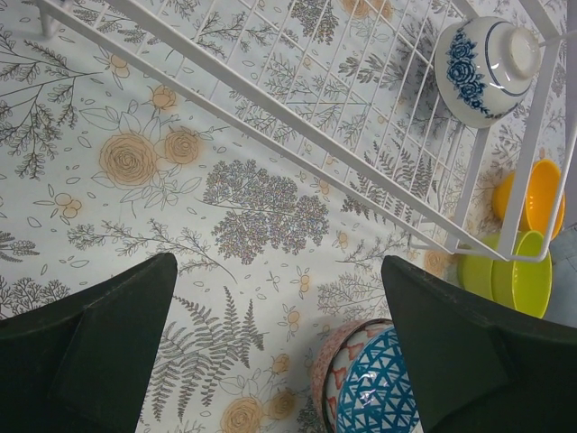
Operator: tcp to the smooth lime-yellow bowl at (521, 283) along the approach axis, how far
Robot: 14.9 centimeters.
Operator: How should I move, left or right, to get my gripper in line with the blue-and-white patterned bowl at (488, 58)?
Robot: Right.
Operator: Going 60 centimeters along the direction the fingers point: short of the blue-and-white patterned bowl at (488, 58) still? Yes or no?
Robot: No.
